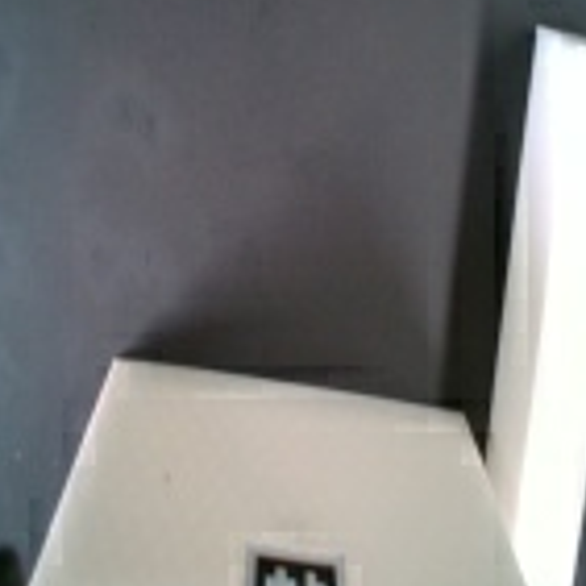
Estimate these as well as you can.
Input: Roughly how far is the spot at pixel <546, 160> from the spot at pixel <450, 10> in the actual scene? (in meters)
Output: 0.04 meters
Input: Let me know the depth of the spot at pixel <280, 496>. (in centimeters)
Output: 18 centimeters
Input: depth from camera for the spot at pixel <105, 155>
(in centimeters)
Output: 21 centimeters
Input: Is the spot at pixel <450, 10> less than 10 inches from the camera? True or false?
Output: true
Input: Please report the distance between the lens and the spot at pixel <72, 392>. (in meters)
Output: 0.22 meters
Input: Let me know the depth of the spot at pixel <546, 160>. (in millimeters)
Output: 194 millimeters
